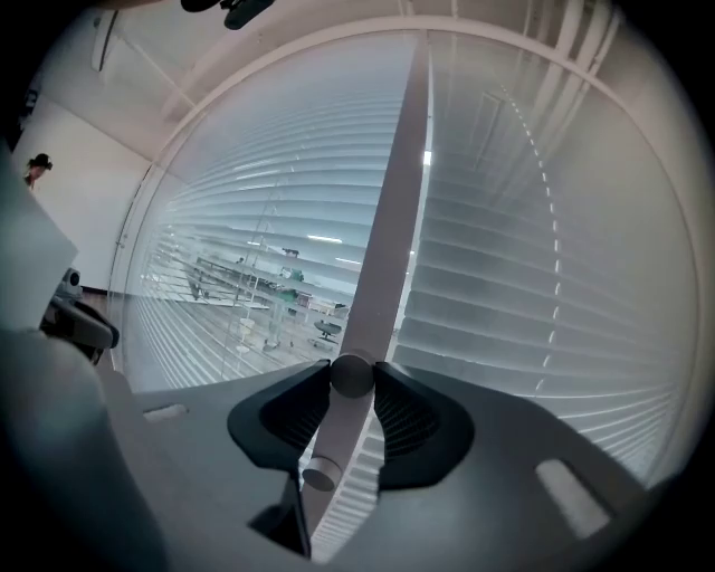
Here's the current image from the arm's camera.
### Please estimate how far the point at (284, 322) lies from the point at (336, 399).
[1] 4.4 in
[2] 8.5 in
[1]

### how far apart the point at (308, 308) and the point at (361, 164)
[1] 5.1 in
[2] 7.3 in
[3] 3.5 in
[2]

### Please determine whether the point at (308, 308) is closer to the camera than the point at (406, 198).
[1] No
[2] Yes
[1]

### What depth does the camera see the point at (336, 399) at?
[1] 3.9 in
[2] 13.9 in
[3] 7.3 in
[1]

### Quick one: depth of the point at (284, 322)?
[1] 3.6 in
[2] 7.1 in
[2]

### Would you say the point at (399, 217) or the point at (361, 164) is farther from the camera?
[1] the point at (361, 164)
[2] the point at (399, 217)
[1]

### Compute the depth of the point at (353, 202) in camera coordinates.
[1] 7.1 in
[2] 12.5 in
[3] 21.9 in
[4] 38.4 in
[1]

